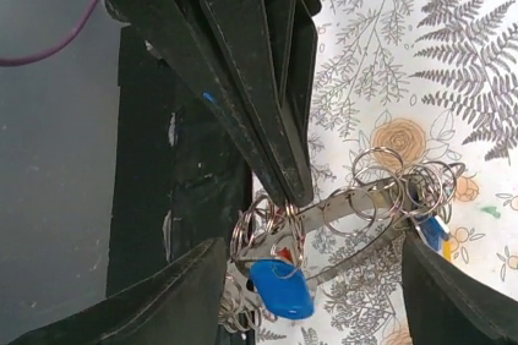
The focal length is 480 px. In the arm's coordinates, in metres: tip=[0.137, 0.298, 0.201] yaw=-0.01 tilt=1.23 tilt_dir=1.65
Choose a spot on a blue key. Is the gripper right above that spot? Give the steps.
Blue key: at (279, 281)
Where the gripper would land: (387, 308)
Offset right in the picture ≈ -0.024 m
Offset up in the picture ≈ -0.003 m
Picture right, in the arm's axes = (cos(yaw), sin(yaw)) = (cos(-0.01), sin(-0.01)) = (1.000, -0.010)
Picture up, in the arm's axes = (-sin(yaw), cos(yaw)) = (0.010, 1.000)
Move = offset right * picture right + offset up * picture up = -0.024 * (1.000, -0.010) + (-0.003) * (0.010, 1.000) = (-0.024, -0.003) m
Goal = tip + move = (0.137, 0.298) + (-0.024, -0.003) = (0.113, 0.295) m
Distance to move = sqrt((-0.024)^2 + (-0.003)^2) = 0.024 m
Lined up (within 0.02 m)? 0.024 >= 0.02, so no
